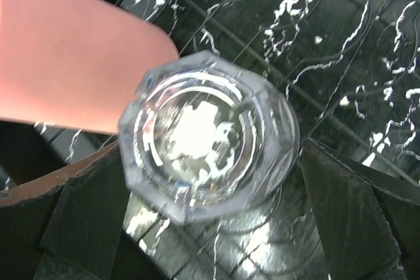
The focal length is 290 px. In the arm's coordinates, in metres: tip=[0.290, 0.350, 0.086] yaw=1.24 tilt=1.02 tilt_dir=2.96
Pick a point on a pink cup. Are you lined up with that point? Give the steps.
Pink cup: pixel (64, 69)
Where the gripper would land if it went straight down: (216, 145)
Gap right in the image ≈ -0.049 m
Gap up in the image ≈ 0.031 m
Image right, in the arm's axes = (cos(yaw), sin(yaw)) = (cos(1.24), sin(1.24)) = (0.325, 0.946)
Image up, in the arm's axes = (-sin(yaw), cos(yaw)) = (-0.946, 0.325)
Move = gap right · image right + gap up · image up = -0.049 · (0.325, 0.946) + 0.031 · (-0.946, 0.325) = (-0.045, -0.036) m
New position = tip + move = (0.290, 0.350) + (-0.045, -0.036) = (0.245, 0.314) m
Length of the move = √((-0.045)² + (-0.036)²) = 0.058 m
Lined up (within 0.02 m)? 0.058 ≥ 0.02, so no
